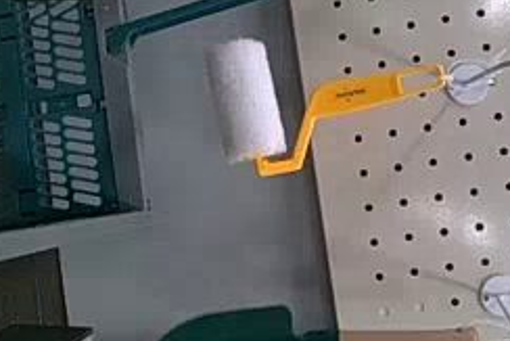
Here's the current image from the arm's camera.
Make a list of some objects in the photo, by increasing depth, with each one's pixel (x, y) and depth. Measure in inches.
- yellow paint roller: [241, 82]; 11.7 in
- white round hook: [460, 88]; 14.6 in

